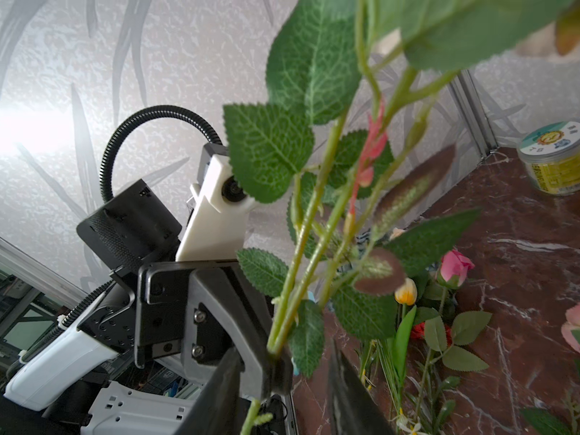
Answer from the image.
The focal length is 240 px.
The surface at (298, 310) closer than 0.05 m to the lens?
nope
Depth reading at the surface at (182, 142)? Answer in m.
about 0.543 m
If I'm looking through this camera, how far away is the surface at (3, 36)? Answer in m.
about 0.426 m
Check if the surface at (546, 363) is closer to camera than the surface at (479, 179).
yep
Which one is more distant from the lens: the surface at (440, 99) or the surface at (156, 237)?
the surface at (440, 99)
